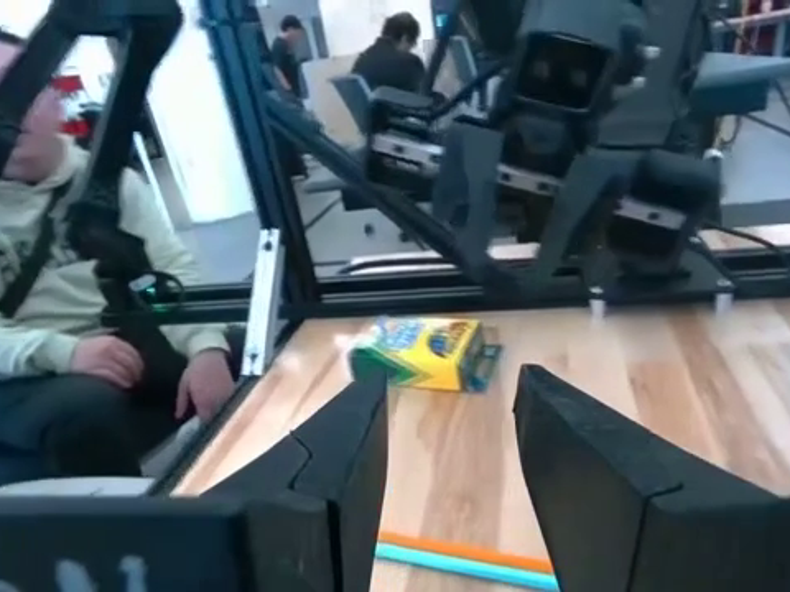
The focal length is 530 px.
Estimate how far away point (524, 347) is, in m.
0.473
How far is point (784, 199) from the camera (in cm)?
270.4
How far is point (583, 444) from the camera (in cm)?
7.3
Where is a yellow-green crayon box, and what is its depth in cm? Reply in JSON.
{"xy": [435, 356], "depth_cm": 43.2}
